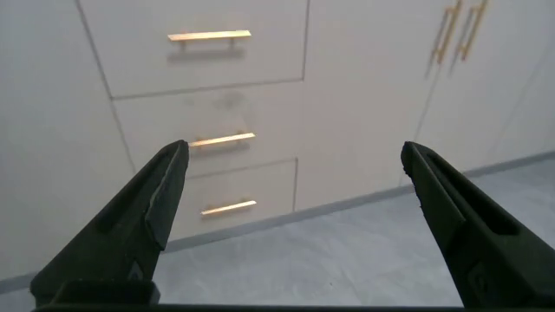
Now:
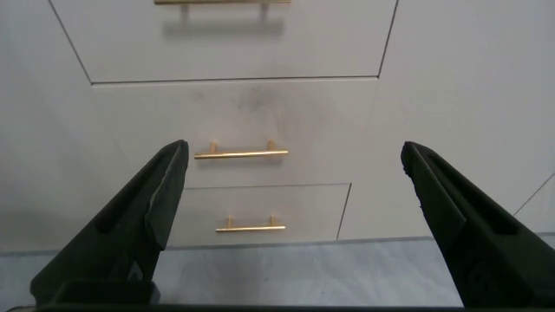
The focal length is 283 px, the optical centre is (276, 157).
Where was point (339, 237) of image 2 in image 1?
[295, 209]
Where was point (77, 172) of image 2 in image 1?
[84, 180]
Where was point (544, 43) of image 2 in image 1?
[380, 53]
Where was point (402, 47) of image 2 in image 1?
[311, 60]
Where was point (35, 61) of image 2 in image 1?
[73, 86]
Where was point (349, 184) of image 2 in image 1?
[296, 159]
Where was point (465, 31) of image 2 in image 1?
[341, 49]
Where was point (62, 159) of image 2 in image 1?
[74, 167]
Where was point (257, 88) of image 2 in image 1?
[230, 92]
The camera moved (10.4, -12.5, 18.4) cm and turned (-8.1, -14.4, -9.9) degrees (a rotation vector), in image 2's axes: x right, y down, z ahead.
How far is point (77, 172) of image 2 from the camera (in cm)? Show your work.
Match in image 1: (84, 180)
Lens distortion: small
Without the rotation = (84, 180) rotated by (8.1, 14.4, 9.9) degrees = (176, 116)
Parallax in x = 176 - 77 = 99 px
Pixels from centre = 176 - 276 = -100 px
Depth = (focal length * move right - pixels from centre * move ahead) / parallax = (283 * 10.4 - (-100) * 18.4) / 99 = (2943.2 - (-1840)) / 99 = 4783.2 / 99 = 48.3 cm
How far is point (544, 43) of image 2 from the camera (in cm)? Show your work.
Match in image 1: (380, 53)
Lens distortion: small
Without the rotation = (380, 53) rotated by (8.1, 14.4, 9.9) degrees = (507, 16)
Parallax in x = 507 - 544 = -37 px
Pixels from centre = 507 - 276 = 231 px
Depth = (focal length * move right - pixels from centre * move ahead) / parallax = (283 * 10.4 - 231 * 18.4) / (-37) = (2943.2 - 4250.4) / (-37) = -1307.2 / (-37) = 35.3 cm
